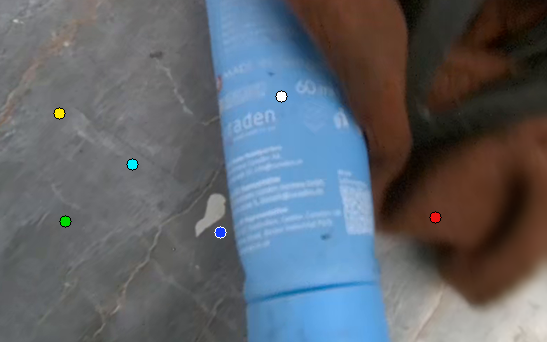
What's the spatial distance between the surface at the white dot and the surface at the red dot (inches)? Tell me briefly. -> 1.9 inches
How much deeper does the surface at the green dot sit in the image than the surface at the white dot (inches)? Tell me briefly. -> My estimate is 1.4 inches.
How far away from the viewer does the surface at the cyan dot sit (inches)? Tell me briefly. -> The surface at the cyan dot sits about 5.4 inches away.
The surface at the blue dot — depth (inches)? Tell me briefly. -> Depth: 5.3 inches.
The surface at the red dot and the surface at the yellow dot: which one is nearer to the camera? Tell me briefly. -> Looks like the surface at the red dot.
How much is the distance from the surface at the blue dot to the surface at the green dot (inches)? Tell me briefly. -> Close to 1.6 inches.
